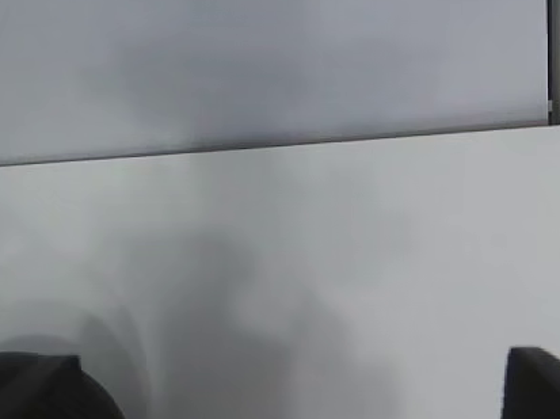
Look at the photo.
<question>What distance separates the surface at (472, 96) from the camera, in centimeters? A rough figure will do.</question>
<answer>49 centimeters</answer>
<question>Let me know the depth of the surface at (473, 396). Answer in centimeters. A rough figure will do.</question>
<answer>40 centimeters</answer>
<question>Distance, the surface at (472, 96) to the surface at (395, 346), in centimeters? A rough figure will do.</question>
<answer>19 centimeters</answer>
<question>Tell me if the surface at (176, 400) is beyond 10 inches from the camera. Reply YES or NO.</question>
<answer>YES</answer>
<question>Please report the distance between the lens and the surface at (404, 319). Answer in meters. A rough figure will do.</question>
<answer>0.43 meters</answer>
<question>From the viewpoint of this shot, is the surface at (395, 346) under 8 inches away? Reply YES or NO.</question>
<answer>NO</answer>
